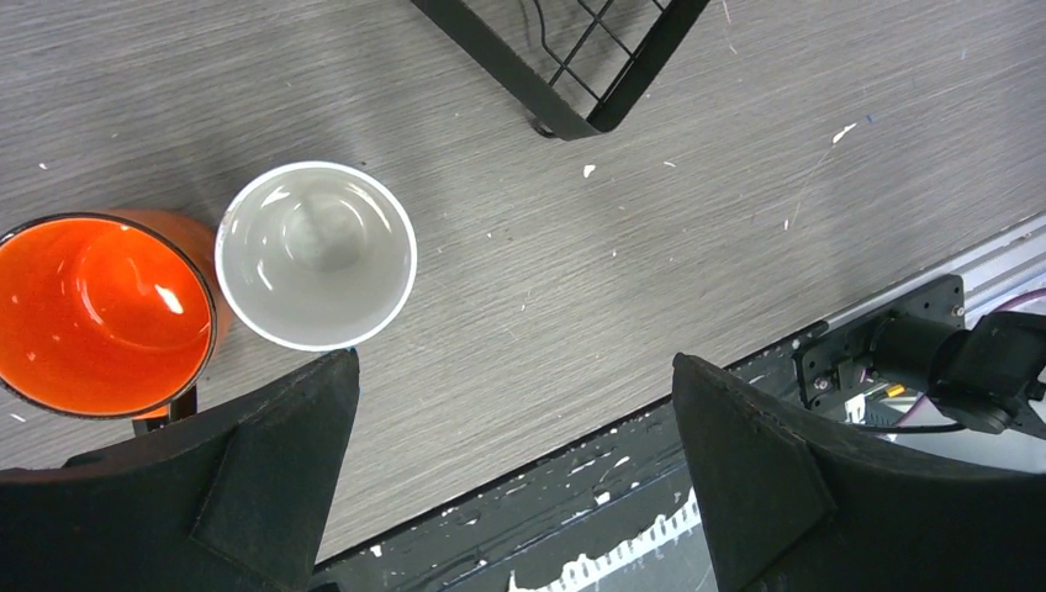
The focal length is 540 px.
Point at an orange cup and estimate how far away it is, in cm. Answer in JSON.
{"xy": [114, 308], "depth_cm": 28.9}
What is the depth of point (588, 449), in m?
0.418
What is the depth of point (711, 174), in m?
0.402
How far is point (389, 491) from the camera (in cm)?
37.2
